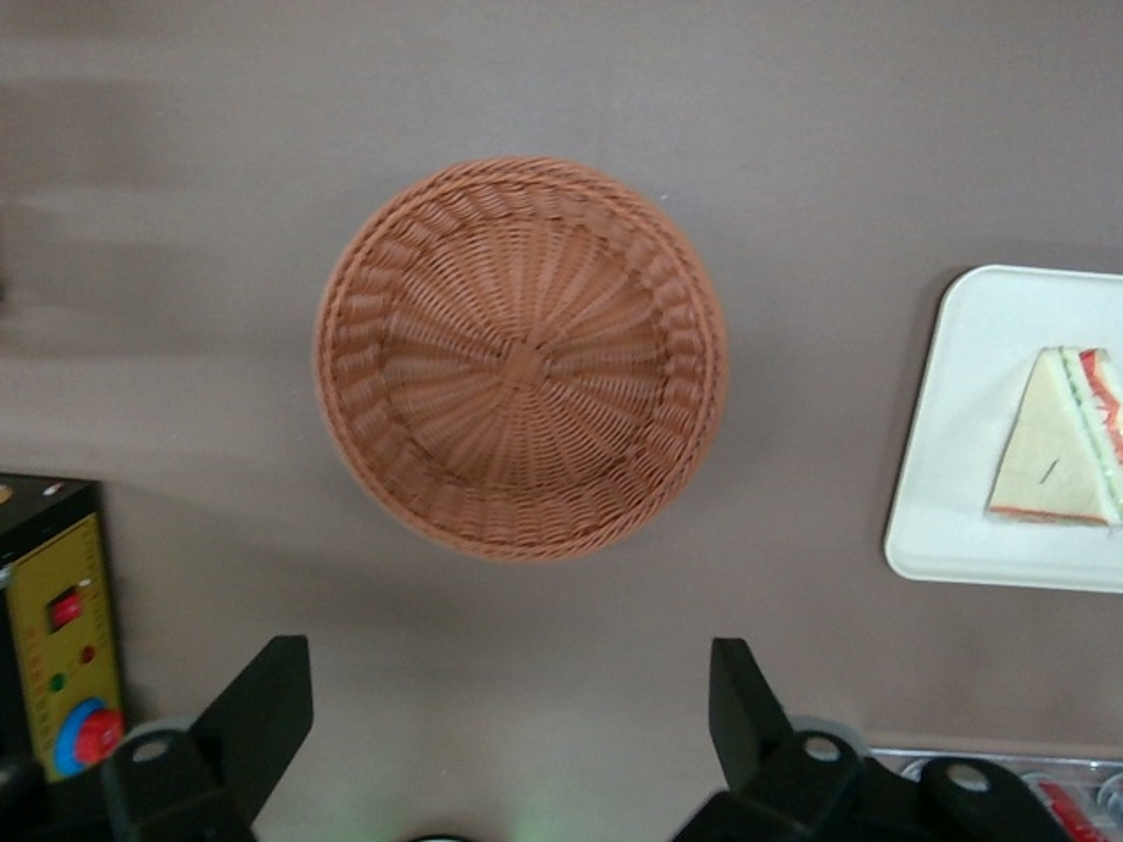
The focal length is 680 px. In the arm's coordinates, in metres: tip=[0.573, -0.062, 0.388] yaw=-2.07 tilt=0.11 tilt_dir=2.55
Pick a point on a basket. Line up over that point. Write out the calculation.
Basket: pixel (520, 355)
Going straight down, the gripper lands at: (551, 367)
Error right in the image ≈ -0.024 m
Error up in the image ≈ 0.010 m
Image right, in the arm's axes = (cos(yaw), sin(yaw)) = (cos(-2.07), sin(-2.07)) = (-0.479, -0.878)
Image up, in the arm's axes = (-sin(yaw), cos(yaw)) = (0.878, -0.479)
Move = error right × image right + error up × image up = -0.024 × (-0.479, -0.878) + 0.010 × (0.878, -0.479) = (0.020, 0.016) m
New position = tip + move = (0.573, -0.062) + (0.020, 0.016) = (0.593, -0.046) m
Length of the move = √(0.020² + 0.016²) = 0.026 m
Lined up already (within 0.02 m)? 0.026 ≥ 0.02, so no
